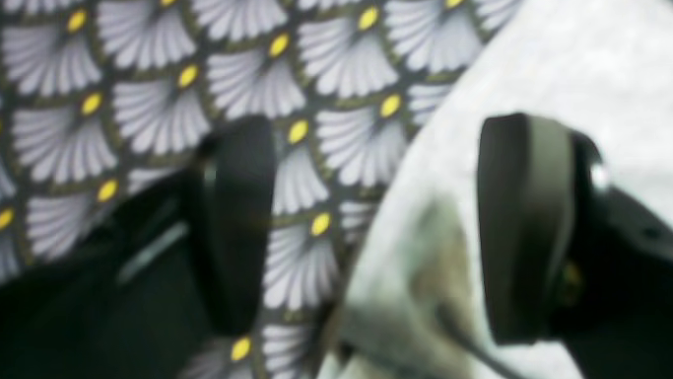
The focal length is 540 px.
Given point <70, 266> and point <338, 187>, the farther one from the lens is point <338, 187>.
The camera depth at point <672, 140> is 15 cm.
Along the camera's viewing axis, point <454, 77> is 16 cm out.
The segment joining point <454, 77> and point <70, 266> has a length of 12 cm.
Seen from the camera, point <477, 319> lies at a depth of 14 cm.
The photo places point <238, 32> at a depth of 16 cm.
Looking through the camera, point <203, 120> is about 16 cm away.
